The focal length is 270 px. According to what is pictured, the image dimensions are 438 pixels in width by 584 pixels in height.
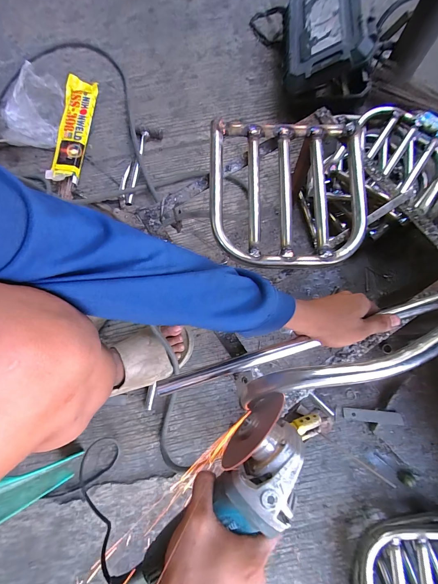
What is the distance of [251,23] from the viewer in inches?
36.14

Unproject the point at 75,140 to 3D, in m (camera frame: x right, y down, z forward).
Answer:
(-0.411, -0.434, 0.770)

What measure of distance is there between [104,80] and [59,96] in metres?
0.163

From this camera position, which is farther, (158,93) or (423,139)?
(158,93)

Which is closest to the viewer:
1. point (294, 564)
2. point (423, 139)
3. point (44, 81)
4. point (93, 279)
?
point (93, 279)

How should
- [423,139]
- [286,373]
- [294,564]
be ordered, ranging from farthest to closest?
[423,139]
[294,564]
[286,373]

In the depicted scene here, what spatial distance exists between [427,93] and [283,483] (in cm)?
105.2

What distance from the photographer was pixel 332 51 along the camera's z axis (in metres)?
0.680

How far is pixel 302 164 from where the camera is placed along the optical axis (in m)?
0.559

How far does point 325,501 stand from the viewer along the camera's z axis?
1.913ft

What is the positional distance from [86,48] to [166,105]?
0.354m

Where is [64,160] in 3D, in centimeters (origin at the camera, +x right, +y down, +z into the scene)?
(-43.5, -37.0, 75.4)

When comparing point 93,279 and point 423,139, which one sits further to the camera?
point 423,139

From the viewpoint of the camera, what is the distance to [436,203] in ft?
1.962

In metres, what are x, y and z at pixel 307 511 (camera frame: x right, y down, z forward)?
(0.191, 0.474, 0.579)

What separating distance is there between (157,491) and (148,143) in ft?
2.964

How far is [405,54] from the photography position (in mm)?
752

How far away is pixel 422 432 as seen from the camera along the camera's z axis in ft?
1.941

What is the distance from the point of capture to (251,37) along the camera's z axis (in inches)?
35.74

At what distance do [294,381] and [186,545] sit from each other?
18.6 cm

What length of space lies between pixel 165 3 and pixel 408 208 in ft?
3.713

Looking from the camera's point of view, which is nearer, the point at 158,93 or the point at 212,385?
the point at 212,385

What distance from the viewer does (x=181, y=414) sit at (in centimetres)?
63.0
